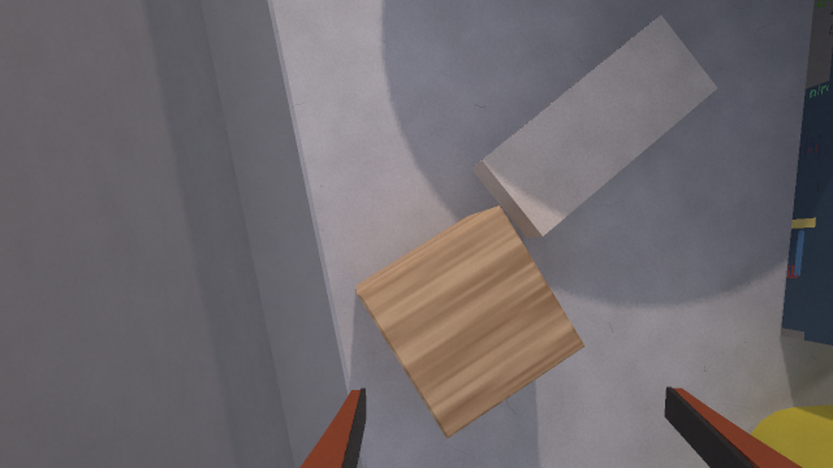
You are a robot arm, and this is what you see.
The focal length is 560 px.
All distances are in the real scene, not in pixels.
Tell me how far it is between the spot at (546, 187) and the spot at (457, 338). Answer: 3.0 inches
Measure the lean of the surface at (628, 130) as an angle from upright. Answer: 90°
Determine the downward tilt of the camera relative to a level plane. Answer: 83°
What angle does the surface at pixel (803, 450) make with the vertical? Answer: 0°
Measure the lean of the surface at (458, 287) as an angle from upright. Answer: 90°
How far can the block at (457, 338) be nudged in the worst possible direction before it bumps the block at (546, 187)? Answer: 0.6 inches
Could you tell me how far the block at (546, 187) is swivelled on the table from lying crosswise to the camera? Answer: 39°
